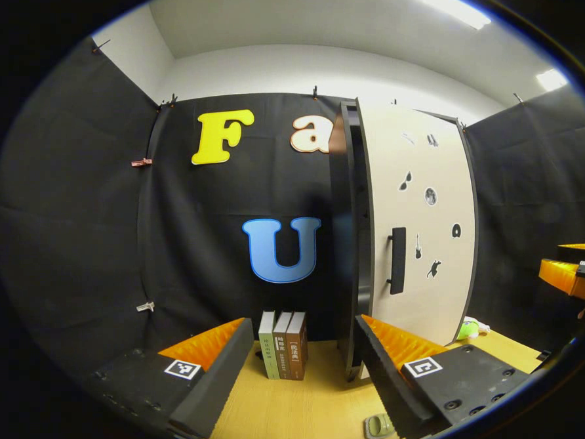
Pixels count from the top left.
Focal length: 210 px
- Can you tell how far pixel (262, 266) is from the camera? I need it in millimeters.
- Estimated at 838 millimeters.
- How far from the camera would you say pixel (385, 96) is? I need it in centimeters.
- Approximately 97.9 centimeters.
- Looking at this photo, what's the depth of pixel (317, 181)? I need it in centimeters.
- Roughly 87.4 centimeters from the viewpoint.
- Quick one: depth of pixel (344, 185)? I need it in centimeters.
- That's 52.1 centimeters.
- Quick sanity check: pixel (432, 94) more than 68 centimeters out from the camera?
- yes
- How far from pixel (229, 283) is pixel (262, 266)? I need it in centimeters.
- approx 16.4 centimeters
